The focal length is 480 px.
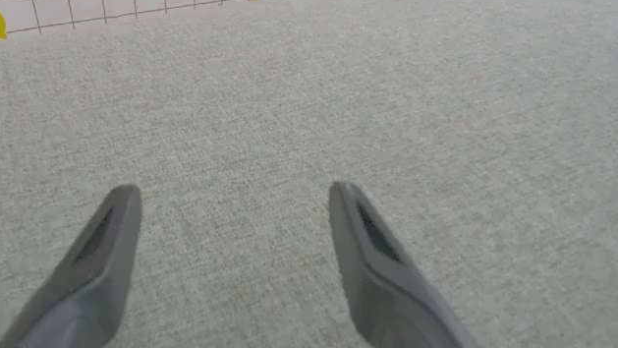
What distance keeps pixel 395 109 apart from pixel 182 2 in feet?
2.167

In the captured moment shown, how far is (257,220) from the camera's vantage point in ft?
0.430

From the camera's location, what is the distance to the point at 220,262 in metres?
0.119

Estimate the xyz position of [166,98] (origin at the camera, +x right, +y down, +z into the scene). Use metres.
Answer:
(-0.052, -0.028, 0.171)

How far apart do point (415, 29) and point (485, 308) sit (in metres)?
0.160

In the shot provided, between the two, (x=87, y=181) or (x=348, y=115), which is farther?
(x=348, y=115)

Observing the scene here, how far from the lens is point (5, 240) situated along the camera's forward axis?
11.2cm

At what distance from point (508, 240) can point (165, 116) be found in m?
0.112

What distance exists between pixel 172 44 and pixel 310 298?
0.139 metres

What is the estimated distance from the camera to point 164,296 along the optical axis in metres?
0.109

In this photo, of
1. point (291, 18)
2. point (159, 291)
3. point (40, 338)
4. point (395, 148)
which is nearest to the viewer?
point (40, 338)

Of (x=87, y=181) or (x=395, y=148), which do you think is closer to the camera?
(x=87, y=181)

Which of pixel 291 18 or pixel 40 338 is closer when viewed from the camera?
pixel 40 338

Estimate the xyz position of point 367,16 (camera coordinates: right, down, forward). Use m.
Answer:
(0.029, -0.080, 0.251)

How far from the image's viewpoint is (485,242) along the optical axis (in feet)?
0.454

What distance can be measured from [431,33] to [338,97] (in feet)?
0.268

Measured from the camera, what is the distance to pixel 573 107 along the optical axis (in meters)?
0.199

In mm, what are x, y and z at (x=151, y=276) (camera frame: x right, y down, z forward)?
(-38, 25, 112)

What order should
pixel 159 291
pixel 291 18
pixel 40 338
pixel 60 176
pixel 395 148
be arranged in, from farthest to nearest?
pixel 291 18 > pixel 395 148 > pixel 60 176 > pixel 159 291 > pixel 40 338

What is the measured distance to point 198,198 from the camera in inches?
5.27

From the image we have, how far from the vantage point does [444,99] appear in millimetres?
192

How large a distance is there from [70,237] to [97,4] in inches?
26.30

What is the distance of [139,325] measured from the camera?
102 millimetres
